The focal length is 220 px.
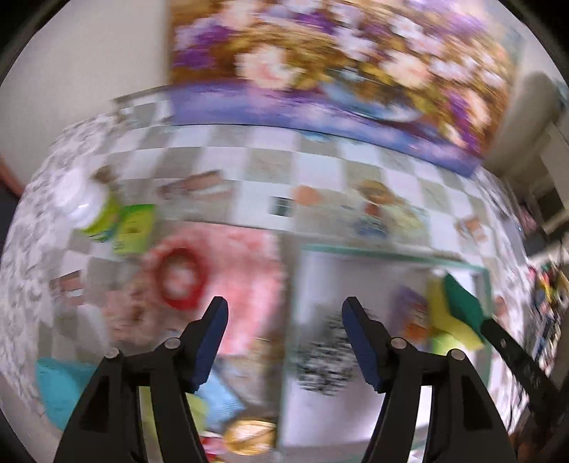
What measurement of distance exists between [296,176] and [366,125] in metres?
0.153

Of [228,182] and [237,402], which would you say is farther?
[228,182]

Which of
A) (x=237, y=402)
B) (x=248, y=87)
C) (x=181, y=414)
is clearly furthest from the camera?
(x=248, y=87)

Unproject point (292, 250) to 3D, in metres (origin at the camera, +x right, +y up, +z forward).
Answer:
(0.009, -0.007, 0.239)

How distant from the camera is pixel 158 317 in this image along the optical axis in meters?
0.176

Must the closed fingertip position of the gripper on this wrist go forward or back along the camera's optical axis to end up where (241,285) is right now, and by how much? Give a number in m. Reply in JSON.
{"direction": "forward", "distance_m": 0.057}

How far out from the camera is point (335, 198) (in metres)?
0.268

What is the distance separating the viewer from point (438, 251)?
255mm

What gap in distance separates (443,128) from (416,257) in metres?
0.251

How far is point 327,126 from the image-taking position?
0.303 m

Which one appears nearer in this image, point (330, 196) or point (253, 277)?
point (253, 277)

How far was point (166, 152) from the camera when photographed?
0.920 ft

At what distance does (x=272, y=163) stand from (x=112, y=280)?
0.853 feet

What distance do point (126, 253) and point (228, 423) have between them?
205 mm

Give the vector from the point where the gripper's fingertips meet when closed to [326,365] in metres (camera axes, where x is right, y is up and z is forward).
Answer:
(0.038, -0.071, 0.037)

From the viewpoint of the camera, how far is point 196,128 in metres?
0.303

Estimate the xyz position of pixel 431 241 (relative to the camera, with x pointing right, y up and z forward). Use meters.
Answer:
(0.211, 0.004, 0.259)

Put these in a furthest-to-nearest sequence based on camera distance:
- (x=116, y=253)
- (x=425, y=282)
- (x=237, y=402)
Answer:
(x=425, y=282) > (x=116, y=253) > (x=237, y=402)

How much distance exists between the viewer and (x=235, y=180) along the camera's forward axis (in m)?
0.267

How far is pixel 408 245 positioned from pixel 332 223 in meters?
0.109

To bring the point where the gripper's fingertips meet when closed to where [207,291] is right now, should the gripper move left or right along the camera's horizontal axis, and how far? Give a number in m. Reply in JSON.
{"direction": "left", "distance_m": 0.065}

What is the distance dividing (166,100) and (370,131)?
0.372 metres

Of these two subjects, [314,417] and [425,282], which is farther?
[425,282]

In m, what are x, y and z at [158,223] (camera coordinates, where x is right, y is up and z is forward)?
(-0.154, 0.026, 0.237)

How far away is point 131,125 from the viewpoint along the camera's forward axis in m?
0.307

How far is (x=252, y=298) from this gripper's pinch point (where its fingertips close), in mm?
64

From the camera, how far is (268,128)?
12.18 inches
